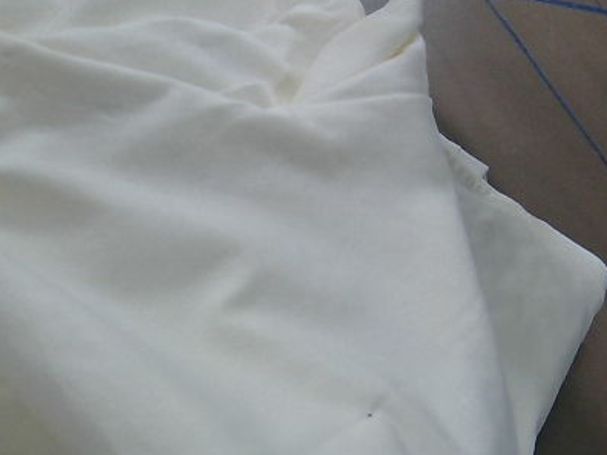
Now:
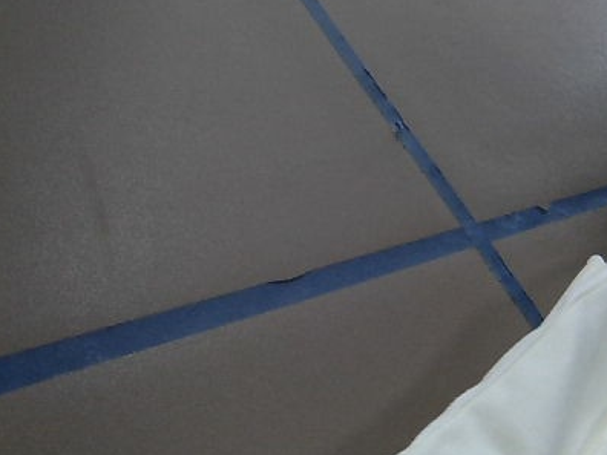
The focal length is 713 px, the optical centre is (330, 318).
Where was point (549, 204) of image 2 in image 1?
out of view
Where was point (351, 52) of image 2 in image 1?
out of view
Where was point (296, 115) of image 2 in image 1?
out of view
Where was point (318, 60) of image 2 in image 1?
out of view
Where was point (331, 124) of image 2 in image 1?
out of view
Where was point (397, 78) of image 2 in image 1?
out of view
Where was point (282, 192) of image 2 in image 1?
out of view
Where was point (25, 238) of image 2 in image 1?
out of view
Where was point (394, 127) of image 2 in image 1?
out of view
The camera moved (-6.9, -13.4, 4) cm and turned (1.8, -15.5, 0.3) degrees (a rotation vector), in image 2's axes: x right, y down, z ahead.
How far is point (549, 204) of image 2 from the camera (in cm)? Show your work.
Same point in image 1: out of view, so can't triangulate
Depth ≈ 33.0 cm
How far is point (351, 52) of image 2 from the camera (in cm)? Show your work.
Same point in image 1: out of view, so can't triangulate
Depth ≈ 32.9 cm
